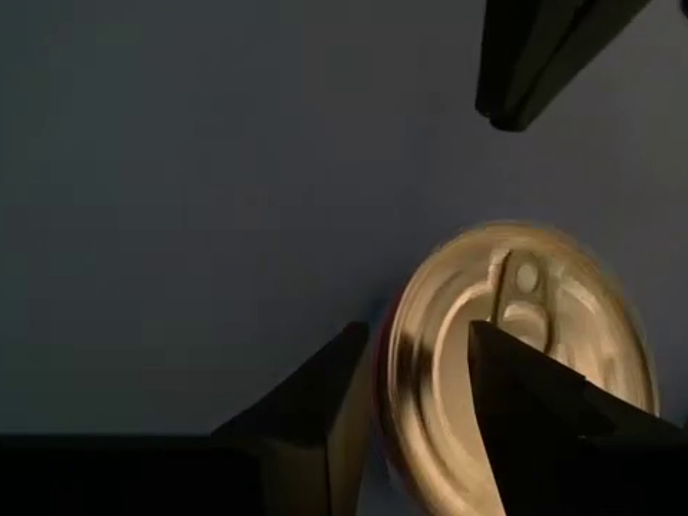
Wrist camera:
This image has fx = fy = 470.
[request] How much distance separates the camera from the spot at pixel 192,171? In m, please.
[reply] About 0.150 m.
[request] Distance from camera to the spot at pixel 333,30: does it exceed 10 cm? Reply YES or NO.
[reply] YES
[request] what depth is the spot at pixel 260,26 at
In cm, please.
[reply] That's 17.3 cm.
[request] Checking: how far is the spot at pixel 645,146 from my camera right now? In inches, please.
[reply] 9.0 in.
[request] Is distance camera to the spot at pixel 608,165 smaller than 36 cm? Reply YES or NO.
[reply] YES
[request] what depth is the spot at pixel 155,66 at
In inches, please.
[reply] Roughly 6.1 in from the viewpoint.
